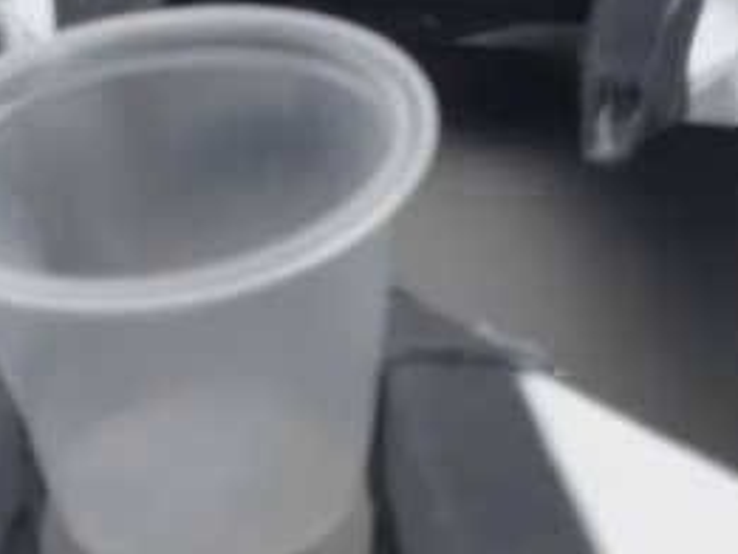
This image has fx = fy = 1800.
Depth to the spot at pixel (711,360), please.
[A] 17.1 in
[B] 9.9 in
[A]
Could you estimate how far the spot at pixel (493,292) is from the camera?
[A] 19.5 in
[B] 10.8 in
[A]
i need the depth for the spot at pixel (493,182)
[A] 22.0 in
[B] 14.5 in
[A]
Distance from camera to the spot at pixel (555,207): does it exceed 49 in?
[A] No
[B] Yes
[A]
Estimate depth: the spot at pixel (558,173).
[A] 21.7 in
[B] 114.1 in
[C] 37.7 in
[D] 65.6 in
[A]
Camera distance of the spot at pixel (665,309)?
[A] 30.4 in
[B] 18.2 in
[B]
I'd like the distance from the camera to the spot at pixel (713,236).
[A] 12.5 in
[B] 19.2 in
[B]
